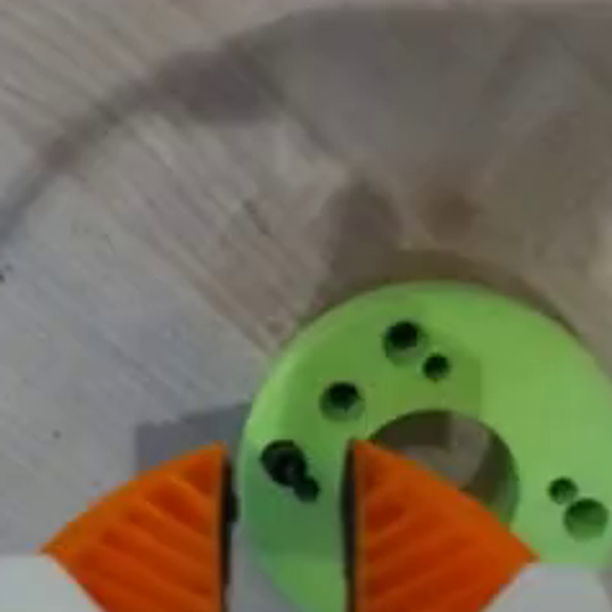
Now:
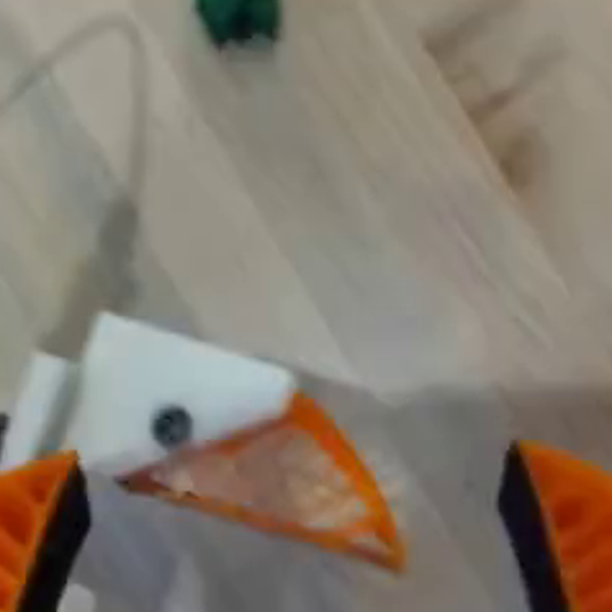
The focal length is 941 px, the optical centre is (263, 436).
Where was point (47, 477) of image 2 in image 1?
on the gripper
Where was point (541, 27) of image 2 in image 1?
out of view
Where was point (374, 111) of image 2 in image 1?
out of view
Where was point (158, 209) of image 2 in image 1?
out of view
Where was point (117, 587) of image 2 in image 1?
out of view
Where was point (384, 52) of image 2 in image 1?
out of view
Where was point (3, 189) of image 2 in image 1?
out of view
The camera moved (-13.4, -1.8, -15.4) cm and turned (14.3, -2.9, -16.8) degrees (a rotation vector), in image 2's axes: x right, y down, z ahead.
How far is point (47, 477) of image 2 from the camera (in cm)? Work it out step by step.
Match in image 1: it moves with the camera, so can't triangulate
Depth by eye ≈ 17.1 cm
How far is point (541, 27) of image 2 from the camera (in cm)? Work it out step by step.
Match in image 1: out of view, so can't triangulate
Depth by eye ≈ 37.6 cm
